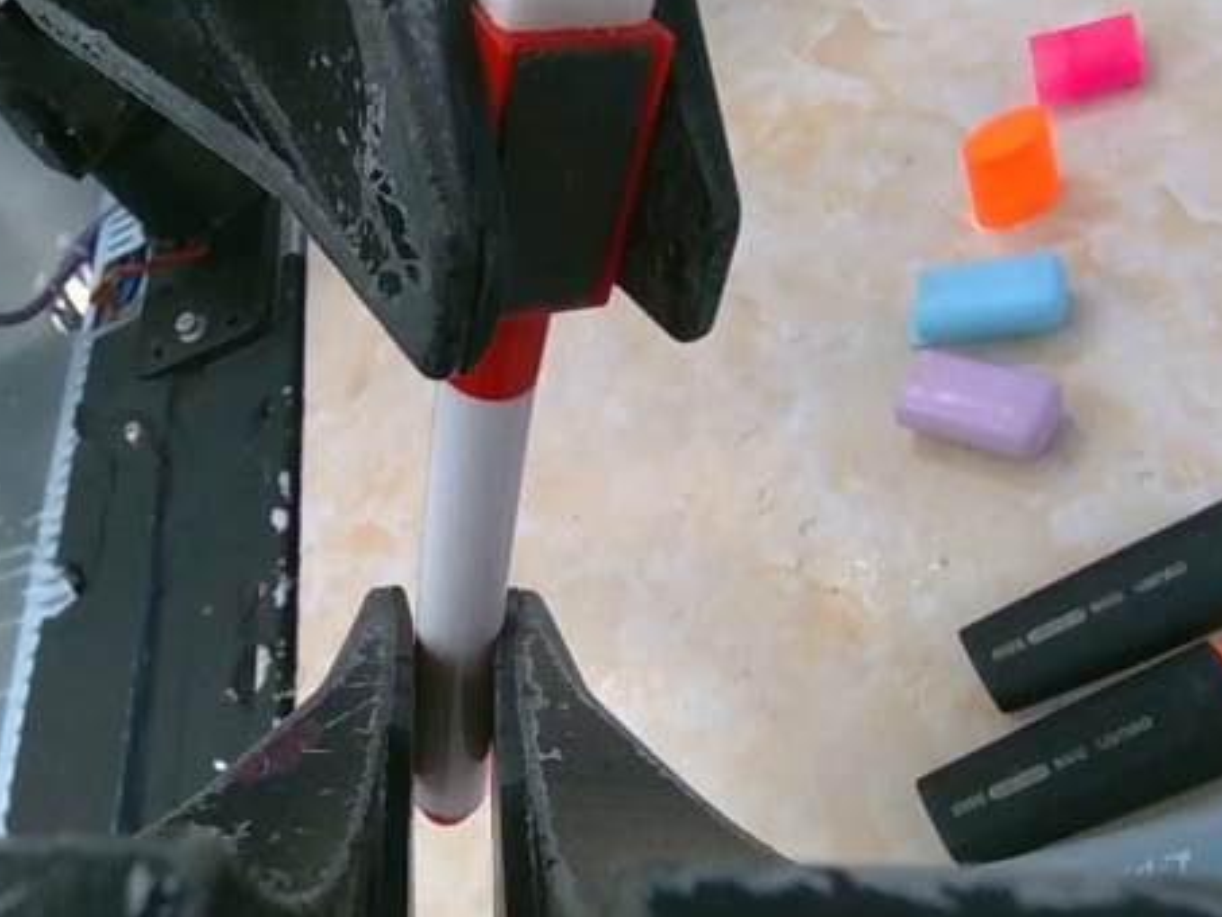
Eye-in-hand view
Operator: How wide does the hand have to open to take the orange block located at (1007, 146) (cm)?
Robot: Approx. 2.6 centimeters.
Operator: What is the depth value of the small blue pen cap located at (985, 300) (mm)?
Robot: Approx. 331 millimeters.
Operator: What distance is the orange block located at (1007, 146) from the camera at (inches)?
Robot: Approx. 13.4 inches.
